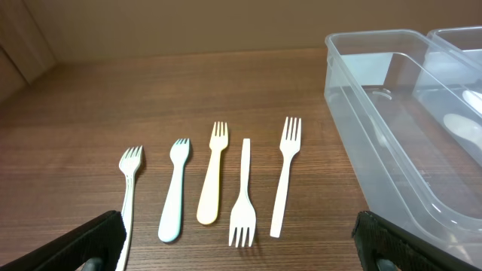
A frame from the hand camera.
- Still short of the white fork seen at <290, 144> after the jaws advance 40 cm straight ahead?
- No
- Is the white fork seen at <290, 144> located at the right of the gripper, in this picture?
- Yes
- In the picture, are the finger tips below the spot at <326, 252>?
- No
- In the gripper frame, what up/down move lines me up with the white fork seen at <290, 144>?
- Down 8.5 cm
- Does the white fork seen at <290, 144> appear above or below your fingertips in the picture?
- Above
